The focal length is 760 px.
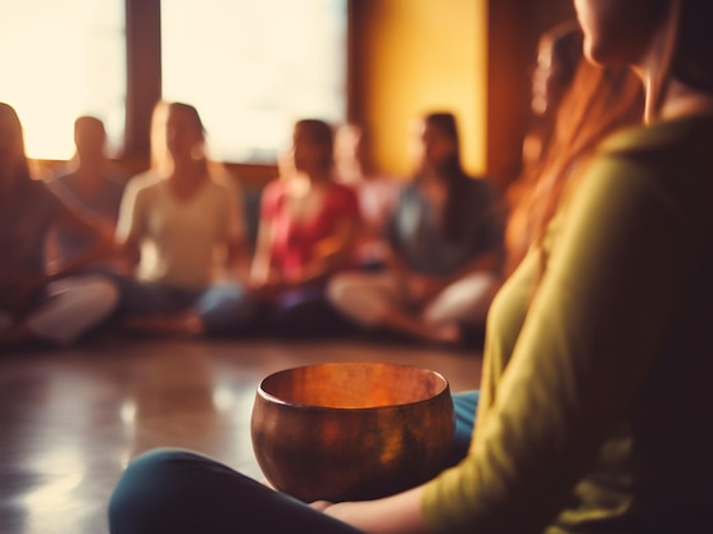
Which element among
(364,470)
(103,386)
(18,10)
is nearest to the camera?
(364,470)

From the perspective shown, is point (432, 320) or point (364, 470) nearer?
point (364, 470)

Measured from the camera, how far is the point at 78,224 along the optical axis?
133 inches

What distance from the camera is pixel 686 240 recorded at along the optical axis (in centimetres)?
51

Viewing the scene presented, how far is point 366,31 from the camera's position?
20.3 feet

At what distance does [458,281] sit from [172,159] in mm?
1479

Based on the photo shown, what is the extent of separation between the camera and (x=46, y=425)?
2.03 meters

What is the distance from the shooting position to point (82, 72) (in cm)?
464

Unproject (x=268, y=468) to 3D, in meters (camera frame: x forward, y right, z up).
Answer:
(0.85, -0.10, -0.23)

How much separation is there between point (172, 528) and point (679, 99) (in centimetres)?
58

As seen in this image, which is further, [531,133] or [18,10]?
[531,133]

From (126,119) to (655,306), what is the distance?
4766 mm

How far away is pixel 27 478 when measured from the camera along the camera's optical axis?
63.8 inches

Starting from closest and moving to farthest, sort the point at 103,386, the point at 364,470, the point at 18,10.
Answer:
the point at 364,470, the point at 103,386, the point at 18,10

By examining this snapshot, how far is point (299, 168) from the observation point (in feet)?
12.2

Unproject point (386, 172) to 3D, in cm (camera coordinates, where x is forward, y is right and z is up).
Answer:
(623, 25, 78)

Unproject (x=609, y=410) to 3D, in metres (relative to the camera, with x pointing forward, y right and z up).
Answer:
(0.54, 0.18, -0.10)

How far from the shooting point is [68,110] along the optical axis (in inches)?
180

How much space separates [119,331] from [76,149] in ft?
3.13

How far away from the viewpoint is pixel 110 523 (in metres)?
0.78

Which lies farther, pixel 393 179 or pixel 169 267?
pixel 393 179

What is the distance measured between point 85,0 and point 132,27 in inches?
12.3

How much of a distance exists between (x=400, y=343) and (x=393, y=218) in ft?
2.21
